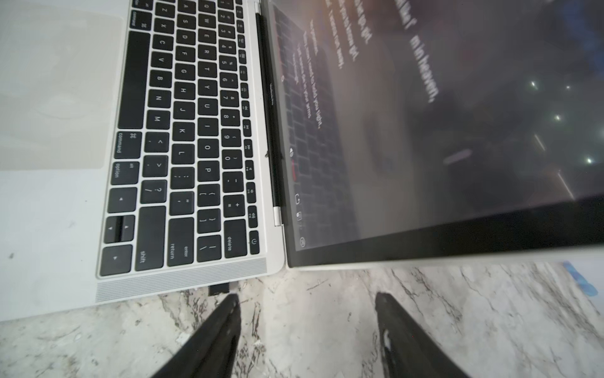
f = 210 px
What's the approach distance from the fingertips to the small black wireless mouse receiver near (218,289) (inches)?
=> 1.8
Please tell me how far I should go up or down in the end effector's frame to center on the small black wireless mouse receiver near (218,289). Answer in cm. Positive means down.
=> 4.4
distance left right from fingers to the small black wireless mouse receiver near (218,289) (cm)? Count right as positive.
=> -6.3
